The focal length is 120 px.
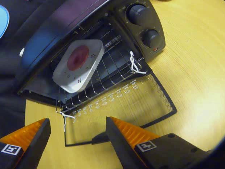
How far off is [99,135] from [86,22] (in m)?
0.264

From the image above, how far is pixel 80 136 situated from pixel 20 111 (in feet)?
2.618

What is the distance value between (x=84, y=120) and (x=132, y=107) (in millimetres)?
133

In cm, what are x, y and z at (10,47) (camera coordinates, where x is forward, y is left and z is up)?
(49.1, 61.2, 24.9)

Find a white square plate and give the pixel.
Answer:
[69, 77]

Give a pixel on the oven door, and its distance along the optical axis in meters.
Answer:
(122, 110), 0.264 meters

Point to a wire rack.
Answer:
[108, 75]

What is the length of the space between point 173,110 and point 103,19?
21.7cm

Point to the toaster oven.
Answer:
(93, 33)

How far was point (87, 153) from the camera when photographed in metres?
0.249

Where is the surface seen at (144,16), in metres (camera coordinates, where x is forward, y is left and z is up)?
(0.150, -0.057, 0.112)

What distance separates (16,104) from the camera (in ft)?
2.362

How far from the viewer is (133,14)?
14.3 cm

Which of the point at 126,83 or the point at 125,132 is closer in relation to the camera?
the point at 125,132

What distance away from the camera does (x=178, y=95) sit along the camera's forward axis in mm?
214

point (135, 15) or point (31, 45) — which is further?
point (31, 45)

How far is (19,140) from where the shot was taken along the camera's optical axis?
0.073 meters

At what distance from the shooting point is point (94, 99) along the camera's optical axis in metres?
0.313

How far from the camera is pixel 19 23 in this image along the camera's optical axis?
41.9cm

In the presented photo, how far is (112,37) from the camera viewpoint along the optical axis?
309 millimetres

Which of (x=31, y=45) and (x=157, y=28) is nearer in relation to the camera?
(x=157, y=28)

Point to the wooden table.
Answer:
(205, 55)
